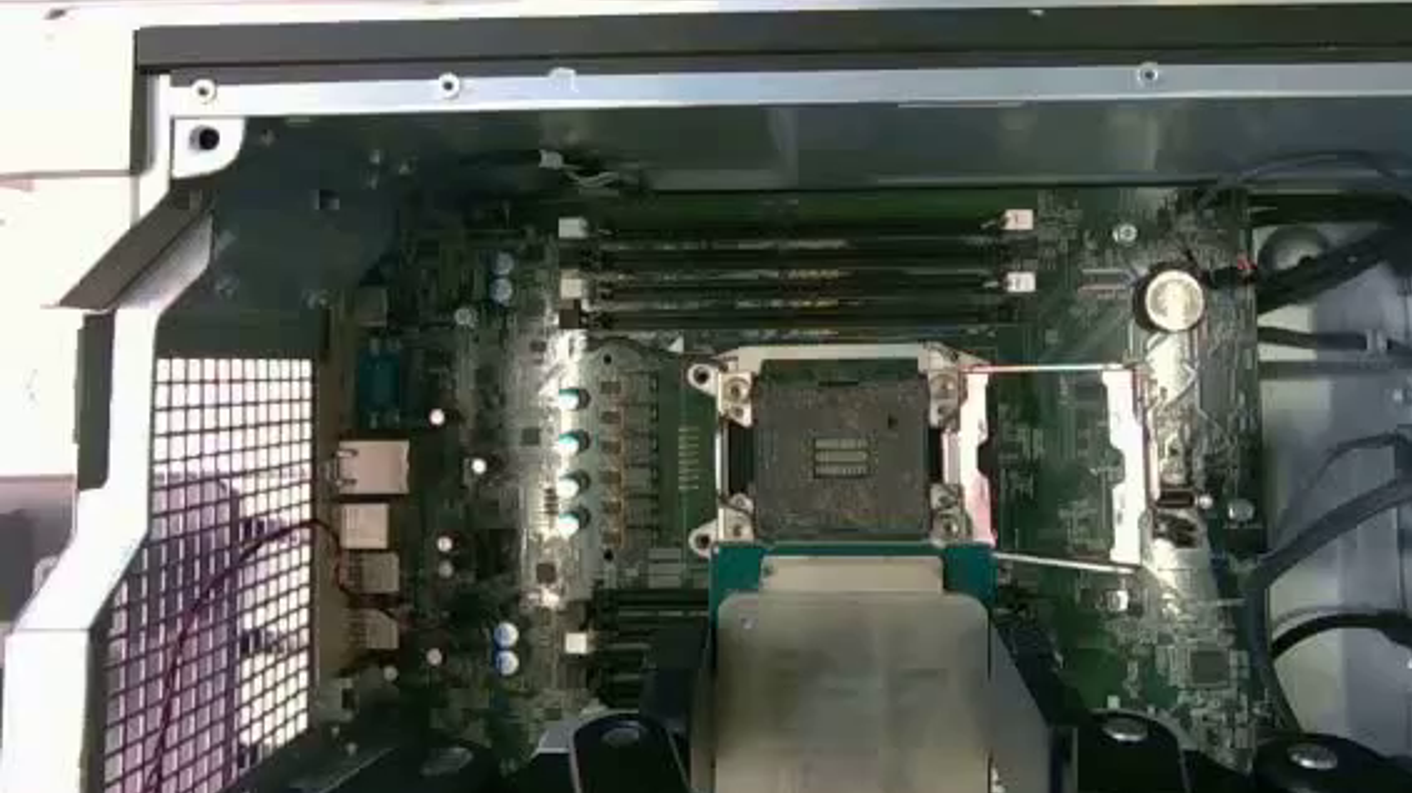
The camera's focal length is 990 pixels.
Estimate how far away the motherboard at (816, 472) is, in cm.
32.3
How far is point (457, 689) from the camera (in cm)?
33.1
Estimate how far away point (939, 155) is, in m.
0.30
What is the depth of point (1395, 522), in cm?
34.3
